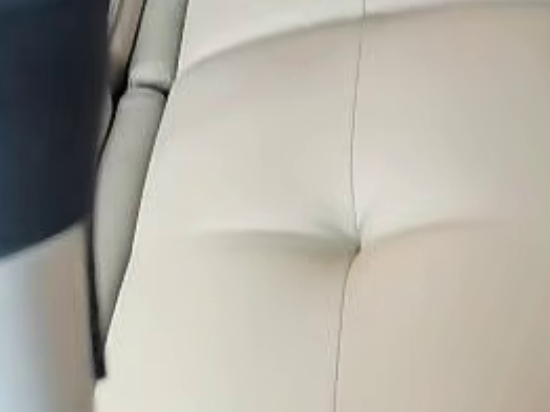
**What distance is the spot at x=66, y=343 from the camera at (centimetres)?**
~7.0 centimetres

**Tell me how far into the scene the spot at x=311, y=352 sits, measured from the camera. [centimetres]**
~46.0 centimetres

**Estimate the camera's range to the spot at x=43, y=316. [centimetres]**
~6.6 centimetres

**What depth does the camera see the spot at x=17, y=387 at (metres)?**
~0.066 metres

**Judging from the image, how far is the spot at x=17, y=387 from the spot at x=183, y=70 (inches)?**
~25.0 inches

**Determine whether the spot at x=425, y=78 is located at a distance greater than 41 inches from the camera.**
no

